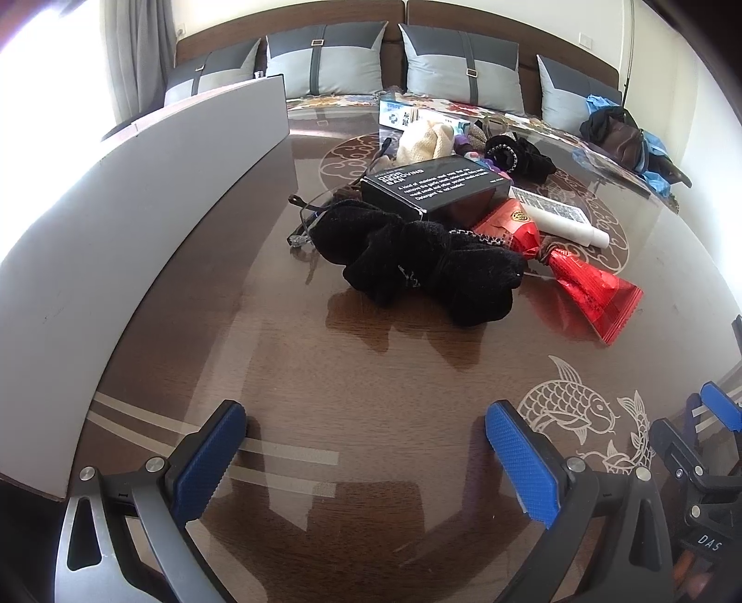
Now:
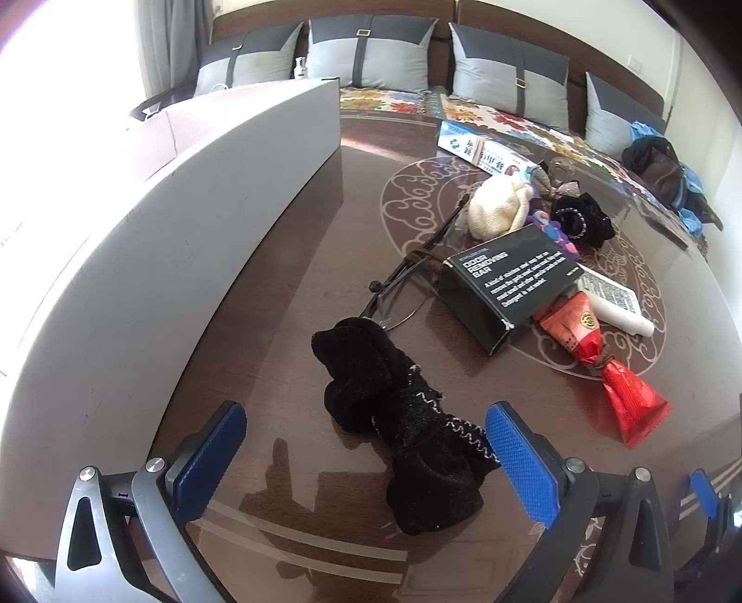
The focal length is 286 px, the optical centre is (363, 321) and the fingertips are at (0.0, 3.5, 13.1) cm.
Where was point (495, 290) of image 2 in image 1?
[408, 191]
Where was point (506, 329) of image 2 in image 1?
[420, 214]
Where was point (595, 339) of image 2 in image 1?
[530, 229]
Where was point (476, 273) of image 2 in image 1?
[389, 182]
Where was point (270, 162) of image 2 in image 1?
[218, 139]
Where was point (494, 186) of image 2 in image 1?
[413, 128]
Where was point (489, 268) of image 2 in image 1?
[403, 179]
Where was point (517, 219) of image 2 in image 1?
[438, 149]
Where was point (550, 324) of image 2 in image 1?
[483, 230]
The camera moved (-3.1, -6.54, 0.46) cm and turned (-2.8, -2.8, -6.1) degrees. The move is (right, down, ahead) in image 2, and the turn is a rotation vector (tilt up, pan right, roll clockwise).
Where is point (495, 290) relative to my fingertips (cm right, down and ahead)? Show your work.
Same point in image 1: (408, 191)
Lens distortion: too large to triangulate
Estimated depth ≈ 14.9 cm
Right of the camera ≈ 7.5 cm
Down from the camera ≈ -1.8 cm
From the fingertips = (right, down, depth) - fingertips = (7.5, -1.8, 14.9) - (0.0, 3.5, 13.1) = (7.5, -5.3, 1.8) cm
Is that point where the fingertips would close? no
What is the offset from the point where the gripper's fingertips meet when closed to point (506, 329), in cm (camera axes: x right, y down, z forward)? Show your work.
Same point in image 1: (420, 214)
Lens distortion: small
Corrected for the turn = (420, 214) rotated by (2.8, 2.8, 6.1) degrees = (448, 204)
Shift in y = 204 - 329 = -125 px
Pixels from centre = 204 - 321 = -117 px
Depth = (focal length · move down - pixels from centre · move ahead) / shift = (286 · (-6.54) - (-117) · 0.46) / (-125) = (-1870.44 - (-53.82)) / (-125) = -1816.62 / (-125) = 14.5 cm
Right of the camera ≈ 7.9 cm
Down from the camera ≈ 0.4 cm
From the fingertips = (right, down, depth) - fingertips = (7.9, 0.4, 14.5) - (0.0, 3.5, 13.1) = (7.9, -3.1, 1.4) cm
Is that point where the fingertips would close? no
